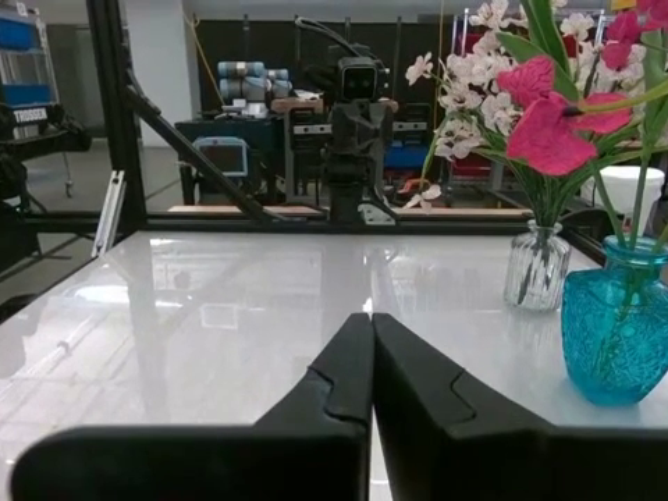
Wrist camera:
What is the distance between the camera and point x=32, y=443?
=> approximately 0.306 m
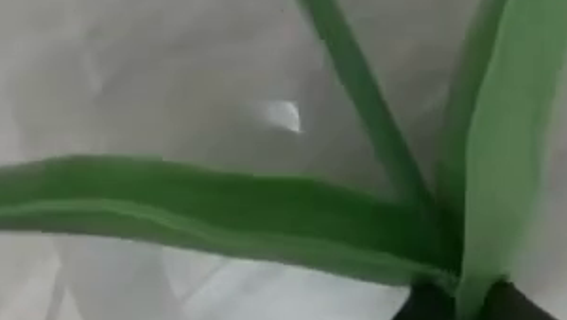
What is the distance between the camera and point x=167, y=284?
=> approximately 0.104 m
